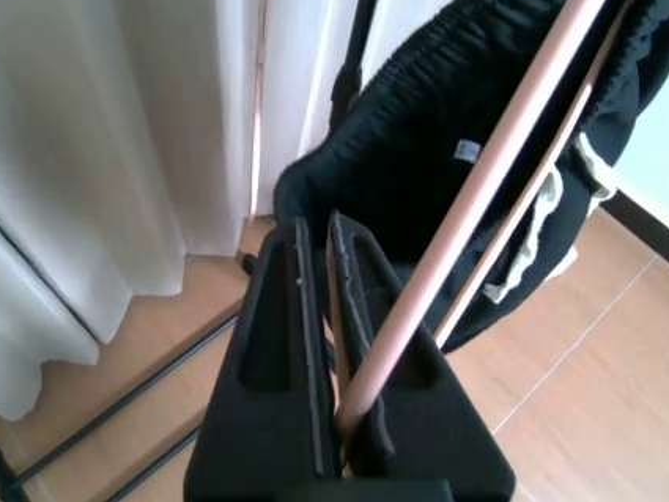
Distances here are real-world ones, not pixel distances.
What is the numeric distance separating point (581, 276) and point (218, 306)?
1.009m

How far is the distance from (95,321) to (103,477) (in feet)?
1.111

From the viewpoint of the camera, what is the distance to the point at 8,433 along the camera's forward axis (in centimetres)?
104.8

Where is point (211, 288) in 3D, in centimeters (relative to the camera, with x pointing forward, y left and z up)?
(129.5, 31.9, -9.7)

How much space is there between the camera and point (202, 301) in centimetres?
127.4

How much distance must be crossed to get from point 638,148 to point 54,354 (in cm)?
159.9

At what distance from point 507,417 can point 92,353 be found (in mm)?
989

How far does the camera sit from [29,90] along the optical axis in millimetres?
570

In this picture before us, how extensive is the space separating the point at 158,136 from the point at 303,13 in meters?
0.295

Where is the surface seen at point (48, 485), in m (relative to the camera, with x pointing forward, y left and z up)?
(1.019, 0.611, -0.502)

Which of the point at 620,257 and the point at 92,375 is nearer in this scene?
the point at 92,375

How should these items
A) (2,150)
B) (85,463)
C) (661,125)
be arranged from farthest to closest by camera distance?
(661,125), (85,463), (2,150)

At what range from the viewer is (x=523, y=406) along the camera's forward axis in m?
1.291

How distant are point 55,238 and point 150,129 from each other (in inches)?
9.13

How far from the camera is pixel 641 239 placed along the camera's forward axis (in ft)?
5.262

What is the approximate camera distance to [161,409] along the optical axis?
3.719ft

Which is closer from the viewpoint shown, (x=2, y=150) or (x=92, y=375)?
(x=2, y=150)

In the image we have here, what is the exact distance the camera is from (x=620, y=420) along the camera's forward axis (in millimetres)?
1312

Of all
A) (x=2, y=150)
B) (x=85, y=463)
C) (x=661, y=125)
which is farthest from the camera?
(x=661, y=125)

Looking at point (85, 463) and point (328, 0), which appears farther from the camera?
point (85, 463)

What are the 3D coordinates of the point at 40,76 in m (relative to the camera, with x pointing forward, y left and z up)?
(0.559, 0.340, 0.203)

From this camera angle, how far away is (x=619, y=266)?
154.0 centimetres

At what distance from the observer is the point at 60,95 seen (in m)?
0.594
